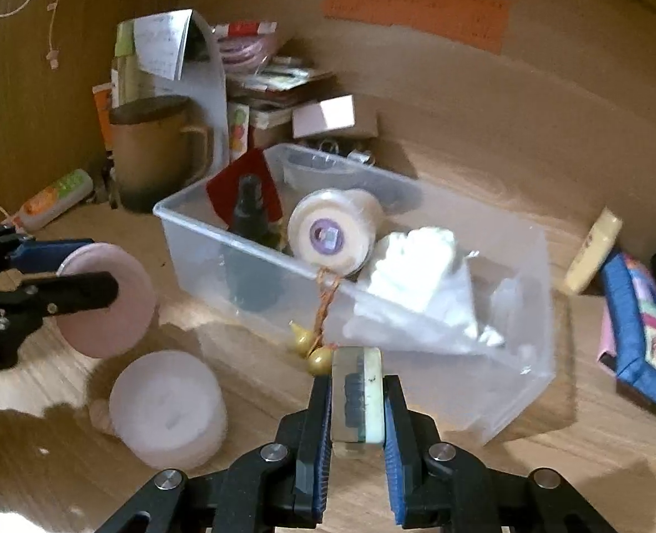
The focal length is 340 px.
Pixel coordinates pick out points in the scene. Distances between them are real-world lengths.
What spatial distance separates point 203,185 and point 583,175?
0.372m

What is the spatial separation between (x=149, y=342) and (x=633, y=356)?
35.7 centimetres

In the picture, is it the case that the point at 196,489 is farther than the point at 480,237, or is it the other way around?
the point at 480,237

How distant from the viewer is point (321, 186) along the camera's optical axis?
332 mm

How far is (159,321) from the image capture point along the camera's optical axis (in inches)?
9.02

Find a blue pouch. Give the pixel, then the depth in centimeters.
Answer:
[641,322], 19.1 centimeters

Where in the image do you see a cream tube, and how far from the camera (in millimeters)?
(591, 250), 283 millimeters

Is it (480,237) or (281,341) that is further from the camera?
(480,237)

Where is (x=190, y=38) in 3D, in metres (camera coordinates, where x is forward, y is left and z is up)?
(0.262, 0.137, 0.226)

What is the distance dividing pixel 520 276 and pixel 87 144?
542mm

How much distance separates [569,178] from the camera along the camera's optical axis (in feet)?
0.981

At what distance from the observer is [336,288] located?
0.544 ft

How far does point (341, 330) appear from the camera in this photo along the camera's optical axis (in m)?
0.185

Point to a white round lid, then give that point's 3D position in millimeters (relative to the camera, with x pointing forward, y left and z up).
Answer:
(167, 406), at (150, 83, -68)

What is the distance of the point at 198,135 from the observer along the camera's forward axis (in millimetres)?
325

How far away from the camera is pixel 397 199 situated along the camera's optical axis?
294mm

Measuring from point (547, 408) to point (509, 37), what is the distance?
1.143 ft

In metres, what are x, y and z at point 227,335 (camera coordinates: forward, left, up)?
(0.228, 0.070, -0.046)

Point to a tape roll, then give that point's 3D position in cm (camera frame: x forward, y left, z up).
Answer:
[325, 239], at (26.2, 0.2, 2.1)

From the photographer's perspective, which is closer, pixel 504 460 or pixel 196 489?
pixel 196 489

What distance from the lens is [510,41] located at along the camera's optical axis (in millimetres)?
260
